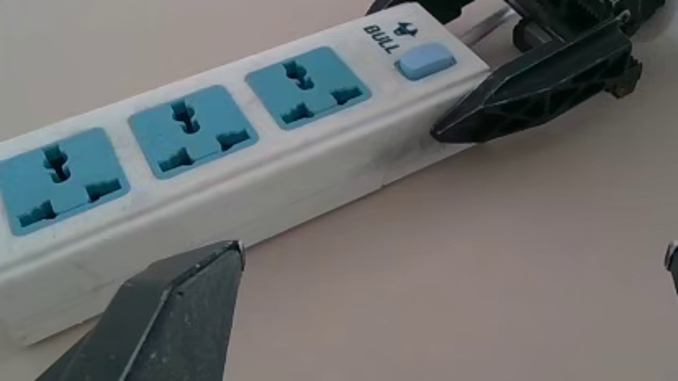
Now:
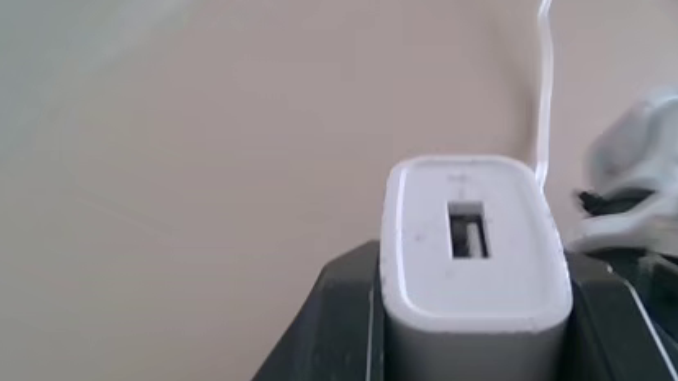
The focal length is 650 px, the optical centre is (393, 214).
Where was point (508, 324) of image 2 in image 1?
moved
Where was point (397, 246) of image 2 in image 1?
moved
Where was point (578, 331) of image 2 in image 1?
on the gripper
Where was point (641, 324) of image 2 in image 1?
on the gripper
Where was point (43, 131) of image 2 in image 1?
out of view
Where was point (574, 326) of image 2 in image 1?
on the gripper
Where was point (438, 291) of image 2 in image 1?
moved
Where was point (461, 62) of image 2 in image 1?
out of view
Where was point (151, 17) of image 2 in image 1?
out of view
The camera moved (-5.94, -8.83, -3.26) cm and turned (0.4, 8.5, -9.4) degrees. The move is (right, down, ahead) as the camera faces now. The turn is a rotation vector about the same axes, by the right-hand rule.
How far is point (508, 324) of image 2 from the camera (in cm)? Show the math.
Same point in image 1: it moved, so can't triangulate
Depth ≈ 7.0 cm
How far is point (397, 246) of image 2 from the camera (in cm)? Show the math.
Same point in image 1: it moved, so can't triangulate
Depth ≈ 8.1 cm
